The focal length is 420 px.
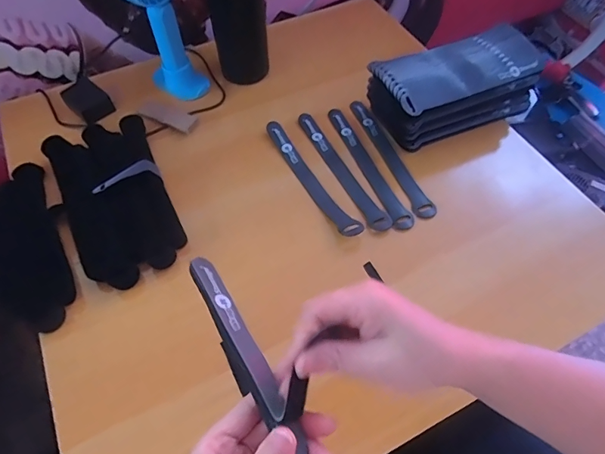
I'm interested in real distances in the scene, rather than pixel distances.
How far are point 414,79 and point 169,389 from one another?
1.397 feet

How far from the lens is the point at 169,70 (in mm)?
606

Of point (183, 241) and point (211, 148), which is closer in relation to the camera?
point (183, 241)

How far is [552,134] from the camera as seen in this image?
0.67 m

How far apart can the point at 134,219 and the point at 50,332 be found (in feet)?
0.45

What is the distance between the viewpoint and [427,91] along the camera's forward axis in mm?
489

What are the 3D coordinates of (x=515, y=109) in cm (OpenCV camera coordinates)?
(29.2, -16.1, 58.0)

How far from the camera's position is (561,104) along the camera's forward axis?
29.62 inches

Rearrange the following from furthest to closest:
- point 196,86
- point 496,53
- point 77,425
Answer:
point 196,86 > point 496,53 > point 77,425

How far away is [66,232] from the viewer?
0.47 m

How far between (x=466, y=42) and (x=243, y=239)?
0.39 meters

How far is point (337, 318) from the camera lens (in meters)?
0.26

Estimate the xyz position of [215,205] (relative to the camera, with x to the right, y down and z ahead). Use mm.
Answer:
(-103, -26, 501)

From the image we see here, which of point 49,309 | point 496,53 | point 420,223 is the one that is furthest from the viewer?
point 496,53

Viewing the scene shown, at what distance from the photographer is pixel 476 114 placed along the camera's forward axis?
1.833 ft

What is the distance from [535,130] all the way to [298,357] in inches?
24.51

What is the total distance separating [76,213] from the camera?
0.46 meters

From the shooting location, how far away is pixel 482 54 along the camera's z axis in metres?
0.54

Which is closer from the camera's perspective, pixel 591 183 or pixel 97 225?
pixel 97 225

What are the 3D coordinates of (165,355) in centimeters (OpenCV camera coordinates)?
(-13.4, 12.5, 41.4)

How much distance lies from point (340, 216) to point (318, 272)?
0.07m

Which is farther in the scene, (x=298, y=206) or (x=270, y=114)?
(x=270, y=114)

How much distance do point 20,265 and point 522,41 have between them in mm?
646
